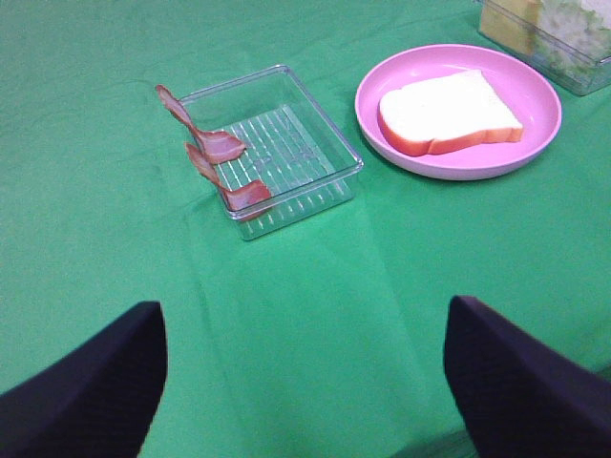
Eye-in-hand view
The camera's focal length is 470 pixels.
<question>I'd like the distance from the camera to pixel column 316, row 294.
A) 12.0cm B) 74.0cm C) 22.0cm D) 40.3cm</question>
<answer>D</answer>
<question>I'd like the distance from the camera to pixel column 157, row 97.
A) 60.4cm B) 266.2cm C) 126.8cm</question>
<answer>A</answer>
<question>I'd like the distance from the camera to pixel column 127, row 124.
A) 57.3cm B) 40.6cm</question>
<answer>A</answer>
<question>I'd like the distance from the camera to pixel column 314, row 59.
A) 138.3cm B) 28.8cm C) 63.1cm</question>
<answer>C</answer>
